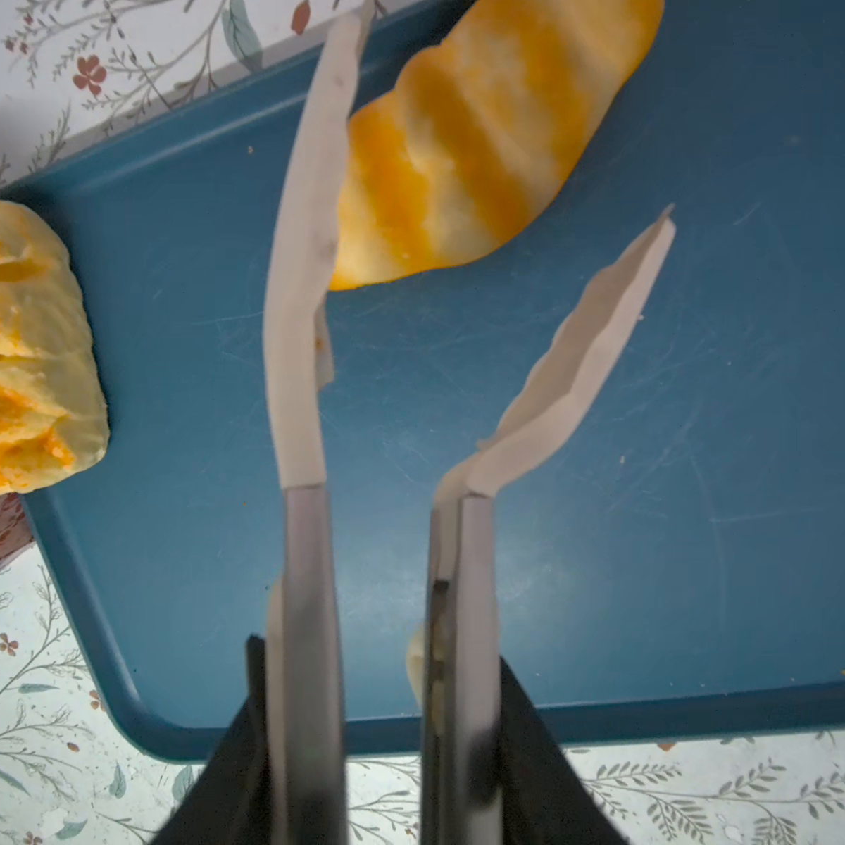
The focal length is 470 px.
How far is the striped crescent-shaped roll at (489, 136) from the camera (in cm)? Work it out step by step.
Real size ≈ 5.8 cm
Edges: (412, 58), (553, 201)
Apparent size = √((553 − 412)² + (201 − 58)²) = 201 px
Depth = focal length × real size ÷ apparent size = 470 × 5.8 ÷ 201 = 13.6 cm
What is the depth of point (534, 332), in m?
0.175
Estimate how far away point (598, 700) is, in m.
0.205
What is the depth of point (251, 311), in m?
0.195
